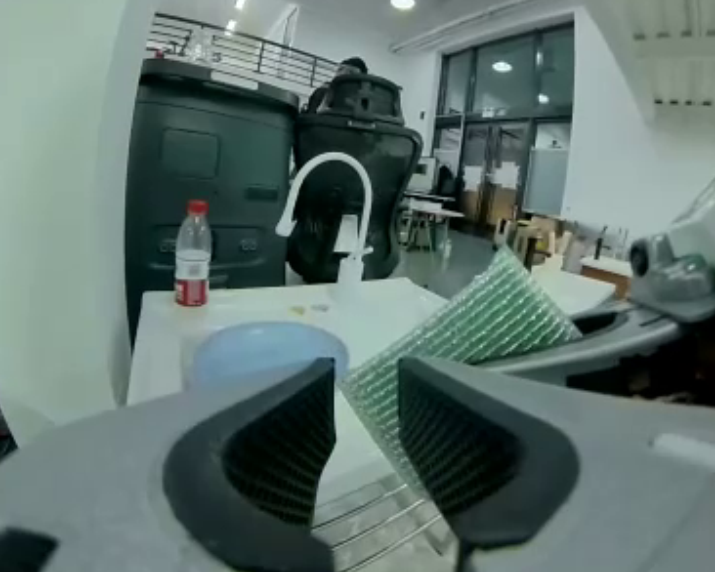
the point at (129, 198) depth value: 0.62 meters.
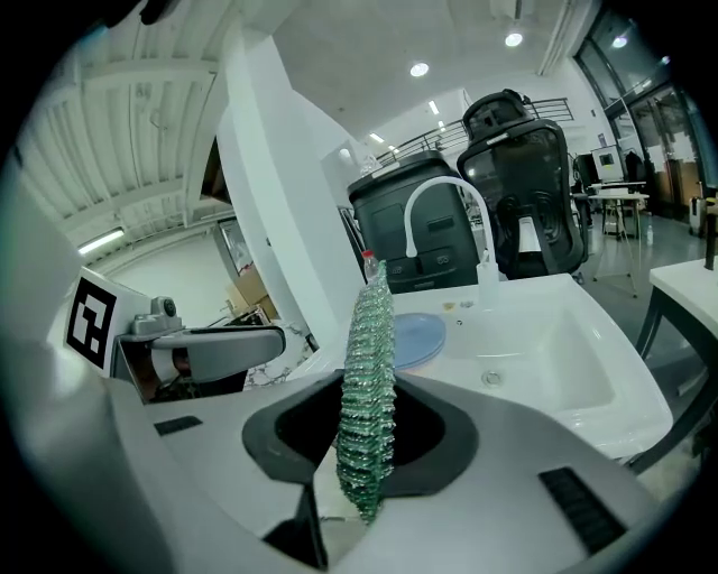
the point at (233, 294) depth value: 1.40 meters.
